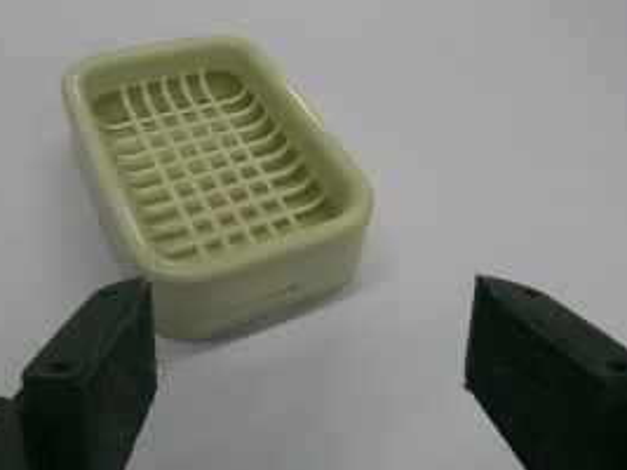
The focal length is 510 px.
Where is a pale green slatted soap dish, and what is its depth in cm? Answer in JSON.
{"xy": [231, 193], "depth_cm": 18.9}
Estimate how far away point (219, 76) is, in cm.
22.4
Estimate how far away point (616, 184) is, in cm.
23.1
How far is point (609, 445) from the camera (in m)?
0.069
